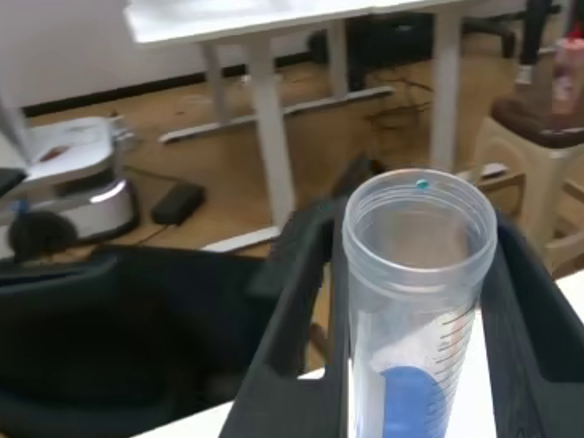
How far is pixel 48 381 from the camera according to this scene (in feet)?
2.172

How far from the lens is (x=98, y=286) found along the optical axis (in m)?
0.422

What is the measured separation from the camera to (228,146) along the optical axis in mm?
2385

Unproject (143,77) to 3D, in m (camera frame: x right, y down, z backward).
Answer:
(-0.802, -0.779, -3.026)

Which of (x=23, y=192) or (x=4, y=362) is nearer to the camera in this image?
(x=4, y=362)

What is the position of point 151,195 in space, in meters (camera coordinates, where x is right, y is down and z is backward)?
(-0.534, -0.088, -2.107)

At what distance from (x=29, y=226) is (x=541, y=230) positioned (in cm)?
152.4

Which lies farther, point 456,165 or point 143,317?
point 456,165

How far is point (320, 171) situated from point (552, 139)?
3.396 ft

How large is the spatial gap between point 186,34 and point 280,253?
0.821 m

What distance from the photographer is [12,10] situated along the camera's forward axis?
8.707ft

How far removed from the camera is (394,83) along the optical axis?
9.026 feet

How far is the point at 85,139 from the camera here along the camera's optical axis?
1.876m

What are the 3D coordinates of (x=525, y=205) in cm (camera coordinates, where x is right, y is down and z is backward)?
(62.0, -3.7, -130.0)

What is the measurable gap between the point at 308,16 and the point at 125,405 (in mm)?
1031

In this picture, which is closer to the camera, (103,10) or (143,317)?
(143,317)

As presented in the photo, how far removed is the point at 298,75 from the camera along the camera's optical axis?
2989 millimetres

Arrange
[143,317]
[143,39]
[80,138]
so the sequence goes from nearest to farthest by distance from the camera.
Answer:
[143,317] < [143,39] < [80,138]

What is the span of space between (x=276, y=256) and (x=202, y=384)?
6.56 inches

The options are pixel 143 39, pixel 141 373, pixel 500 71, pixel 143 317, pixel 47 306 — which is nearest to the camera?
pixel 47 306

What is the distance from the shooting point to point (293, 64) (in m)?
3.144

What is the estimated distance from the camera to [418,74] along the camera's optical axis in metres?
2.849

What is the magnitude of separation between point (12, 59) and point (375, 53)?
6.082 feet
